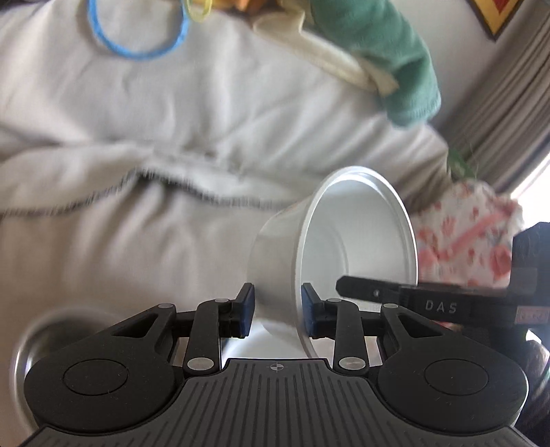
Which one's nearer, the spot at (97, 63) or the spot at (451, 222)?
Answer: spot at (97, 63)
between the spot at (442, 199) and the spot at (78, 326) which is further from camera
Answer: spot at (442, 199)
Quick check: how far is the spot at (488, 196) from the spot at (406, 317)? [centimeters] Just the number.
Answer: 75.5
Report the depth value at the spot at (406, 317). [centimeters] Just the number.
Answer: 8.2
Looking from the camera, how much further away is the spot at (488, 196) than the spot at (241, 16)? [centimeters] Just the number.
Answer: 26.1
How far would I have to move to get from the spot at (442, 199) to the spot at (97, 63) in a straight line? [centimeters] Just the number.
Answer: 84.0
